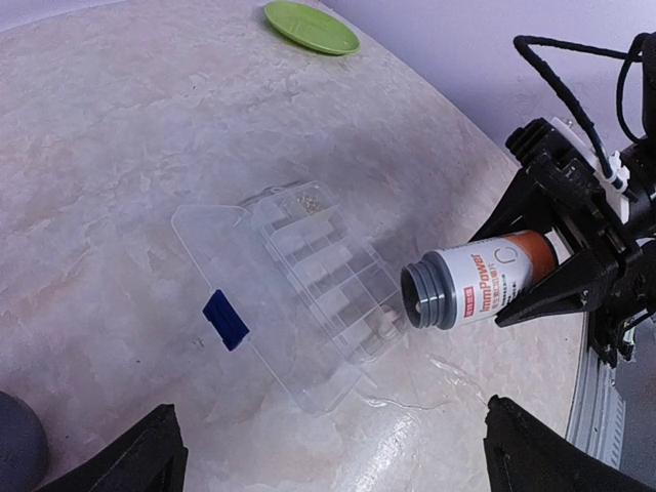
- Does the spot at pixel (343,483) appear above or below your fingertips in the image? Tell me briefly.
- In the image, the spot at pixel (343,483) is below the fingertips.
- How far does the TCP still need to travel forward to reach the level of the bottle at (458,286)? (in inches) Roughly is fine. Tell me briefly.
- It's 4 inches.
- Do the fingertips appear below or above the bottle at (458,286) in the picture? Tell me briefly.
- The fingertips appear below the bottle at (458,286) in the picture.
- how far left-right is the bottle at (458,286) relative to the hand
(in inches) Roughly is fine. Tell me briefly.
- Roughly 3 inches right for the bottle at (458,286).
